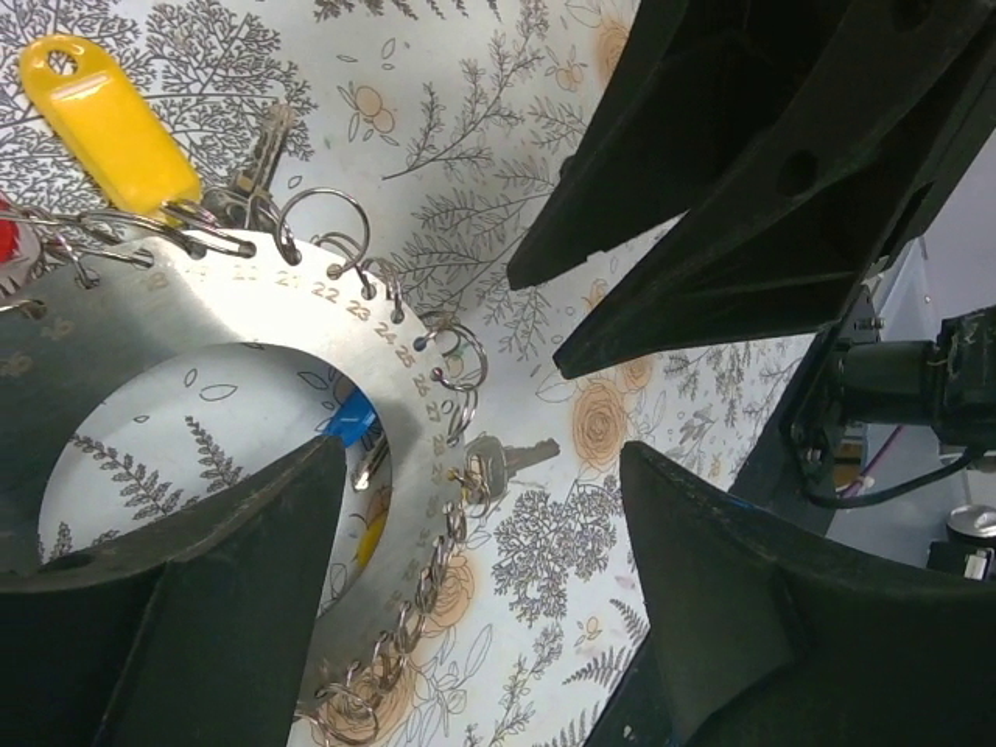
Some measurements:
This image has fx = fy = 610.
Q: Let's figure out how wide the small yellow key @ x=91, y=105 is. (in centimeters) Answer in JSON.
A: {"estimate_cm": 2.2}
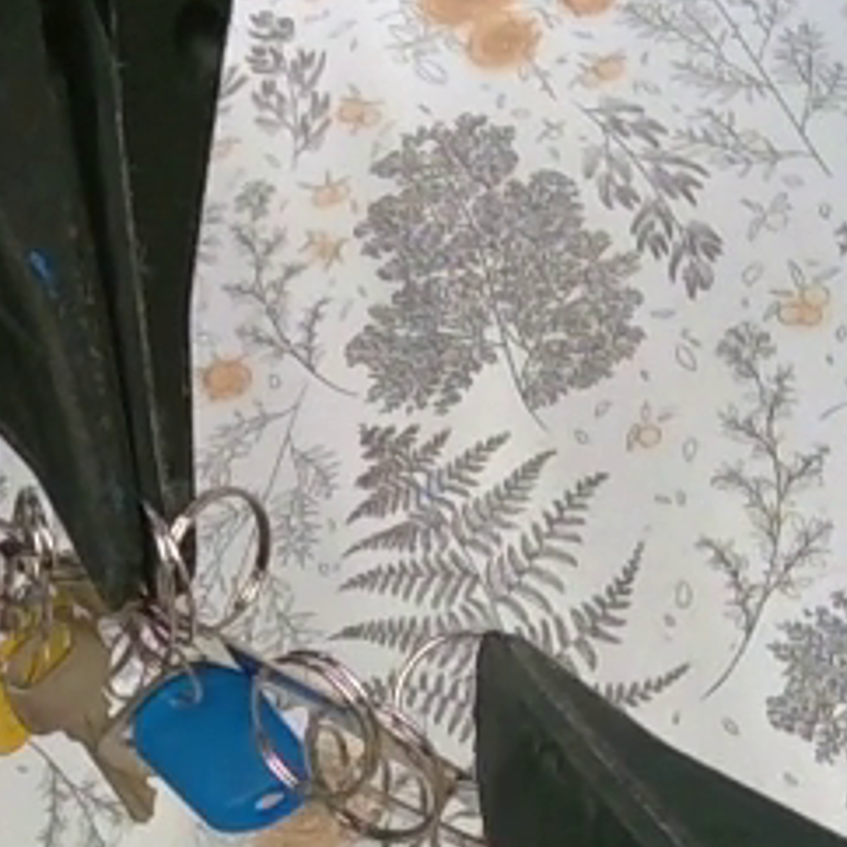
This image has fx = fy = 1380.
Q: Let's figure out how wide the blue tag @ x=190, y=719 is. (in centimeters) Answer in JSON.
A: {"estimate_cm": 2.7}
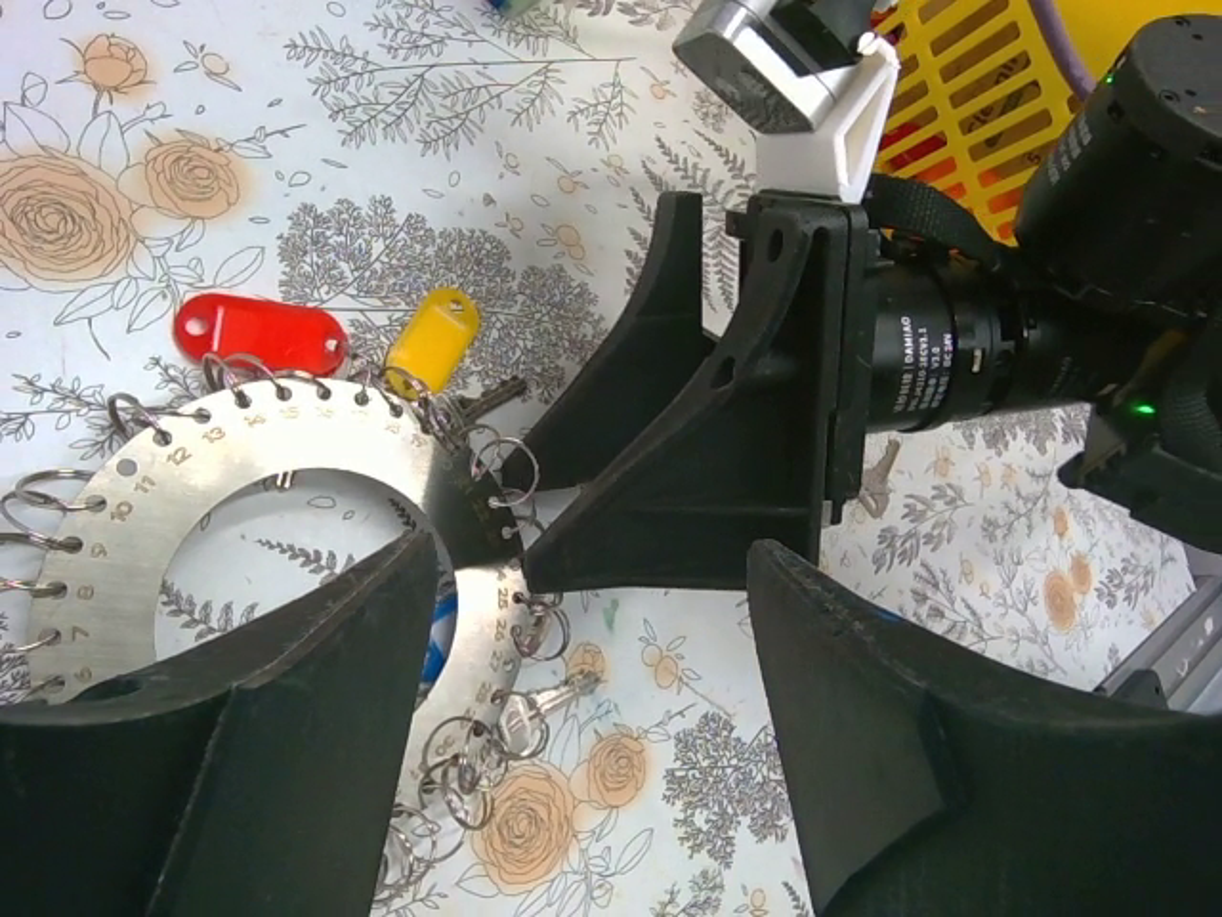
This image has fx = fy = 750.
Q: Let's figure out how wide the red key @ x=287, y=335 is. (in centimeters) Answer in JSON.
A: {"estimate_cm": 1.8}
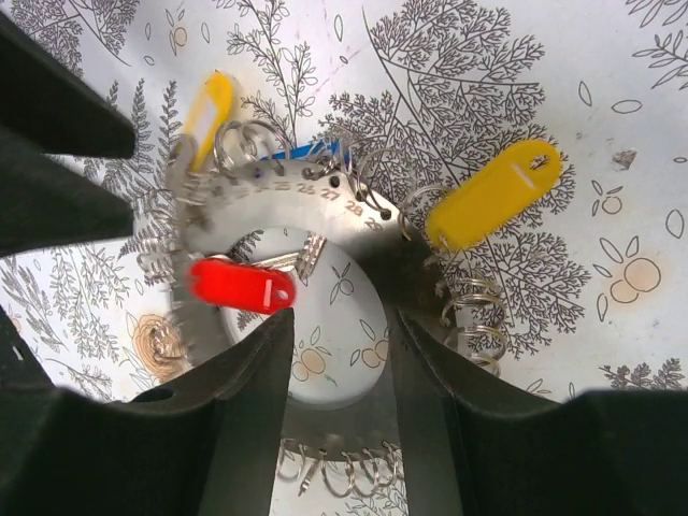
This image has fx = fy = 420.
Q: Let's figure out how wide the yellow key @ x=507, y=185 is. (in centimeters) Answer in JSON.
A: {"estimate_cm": 1.8}
